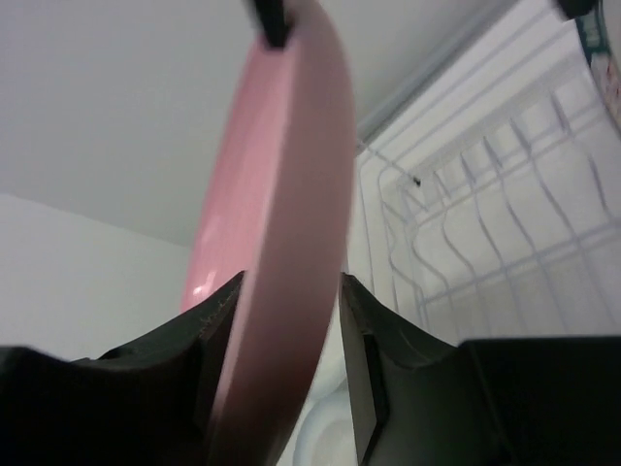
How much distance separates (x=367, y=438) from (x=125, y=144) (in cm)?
69.1

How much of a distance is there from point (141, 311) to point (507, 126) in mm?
718

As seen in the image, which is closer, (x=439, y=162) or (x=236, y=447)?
(x=236, y=447)

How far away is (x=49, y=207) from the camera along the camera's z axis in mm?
757

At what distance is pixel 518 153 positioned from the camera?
1.277 feet

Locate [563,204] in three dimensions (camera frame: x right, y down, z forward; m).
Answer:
(0.224, -0.026, 0.338)

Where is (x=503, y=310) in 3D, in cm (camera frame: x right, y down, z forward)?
(17.6, 7.2, 35.2)

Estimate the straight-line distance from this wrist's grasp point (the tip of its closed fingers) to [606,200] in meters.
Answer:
0.30

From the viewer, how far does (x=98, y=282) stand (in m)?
0.74

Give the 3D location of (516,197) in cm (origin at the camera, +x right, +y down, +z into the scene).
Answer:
(20.2, -3.5, 37.6)

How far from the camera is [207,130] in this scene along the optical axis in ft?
2.11

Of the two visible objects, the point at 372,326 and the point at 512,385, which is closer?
the point at 512,385

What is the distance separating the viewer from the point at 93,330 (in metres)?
0.70

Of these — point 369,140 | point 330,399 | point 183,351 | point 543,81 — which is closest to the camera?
point 183,351

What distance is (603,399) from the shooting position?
3.1 centimetres

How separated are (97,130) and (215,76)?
22.9cm

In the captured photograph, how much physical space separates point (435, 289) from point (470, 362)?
405 millimetres

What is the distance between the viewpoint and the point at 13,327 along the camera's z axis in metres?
0.63

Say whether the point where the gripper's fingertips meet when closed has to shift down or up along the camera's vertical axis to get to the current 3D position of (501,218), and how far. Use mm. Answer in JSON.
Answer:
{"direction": "up", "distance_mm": 33}

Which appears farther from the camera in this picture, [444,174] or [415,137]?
[415,137]

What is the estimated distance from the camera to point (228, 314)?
10.2 cm

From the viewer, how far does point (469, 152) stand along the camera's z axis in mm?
443

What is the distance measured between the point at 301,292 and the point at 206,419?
34 mm

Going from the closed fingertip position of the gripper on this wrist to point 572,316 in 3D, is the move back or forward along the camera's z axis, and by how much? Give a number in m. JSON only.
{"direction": "forward", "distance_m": 0.155}

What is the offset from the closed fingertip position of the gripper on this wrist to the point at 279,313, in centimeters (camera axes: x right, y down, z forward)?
(-0.1, -0.1, -6.6)

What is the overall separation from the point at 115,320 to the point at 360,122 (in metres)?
0.59

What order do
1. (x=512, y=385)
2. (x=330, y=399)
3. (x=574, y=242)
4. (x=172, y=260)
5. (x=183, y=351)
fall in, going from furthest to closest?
(x=172, y=260) → (x=330, y=399) → (x=574, y=242) → (x=183, y=351) → (x=512, y=385)
